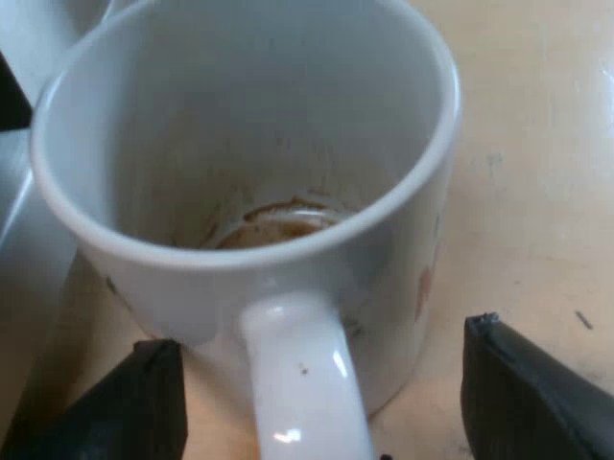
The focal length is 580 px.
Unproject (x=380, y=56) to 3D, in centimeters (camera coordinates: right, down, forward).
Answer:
(1.5, -4.4, 14.0)

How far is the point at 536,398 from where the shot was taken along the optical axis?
86 millimetres

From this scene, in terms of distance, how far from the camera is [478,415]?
0.11m

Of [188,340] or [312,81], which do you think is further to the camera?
[312,81]

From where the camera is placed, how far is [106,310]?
199 mm

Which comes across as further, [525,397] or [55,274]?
[55,274]

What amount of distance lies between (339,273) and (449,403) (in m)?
0.09

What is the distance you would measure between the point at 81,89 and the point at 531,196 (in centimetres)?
15.7

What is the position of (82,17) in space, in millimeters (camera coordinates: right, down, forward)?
(-76, -73, 193)

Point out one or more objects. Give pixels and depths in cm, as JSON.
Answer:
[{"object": "mug", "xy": [249, 144], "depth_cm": 17.7}]

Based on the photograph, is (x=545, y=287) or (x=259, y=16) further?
(x=545, y=287)

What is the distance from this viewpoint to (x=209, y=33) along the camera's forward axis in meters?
0.15

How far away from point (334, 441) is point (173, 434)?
3.4cm

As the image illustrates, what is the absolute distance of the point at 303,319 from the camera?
98mm

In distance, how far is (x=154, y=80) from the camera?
0.14m

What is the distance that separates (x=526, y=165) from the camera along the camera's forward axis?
22.4 centimetres

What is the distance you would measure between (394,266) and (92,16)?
14.9 cm

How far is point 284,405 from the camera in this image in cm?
9.2
